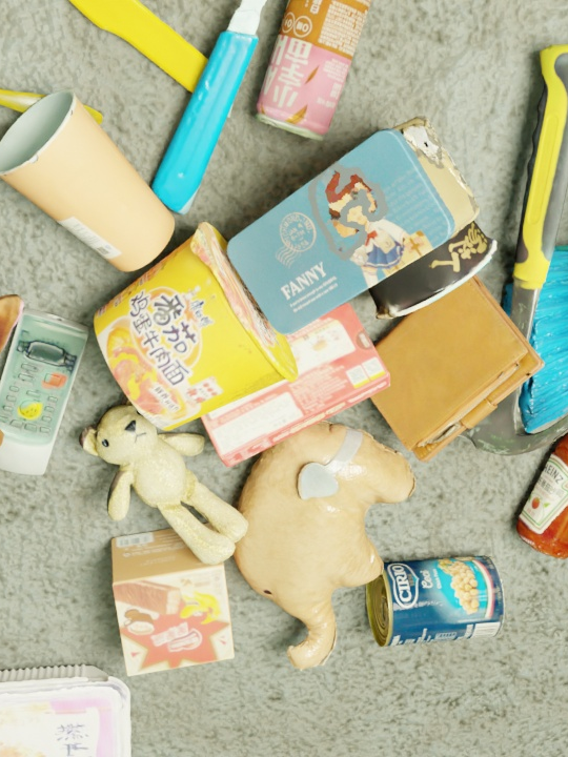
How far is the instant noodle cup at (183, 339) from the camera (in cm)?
73.4
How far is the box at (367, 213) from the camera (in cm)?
68.7
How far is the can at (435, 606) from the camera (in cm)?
88.3
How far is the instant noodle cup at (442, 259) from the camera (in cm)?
74.5
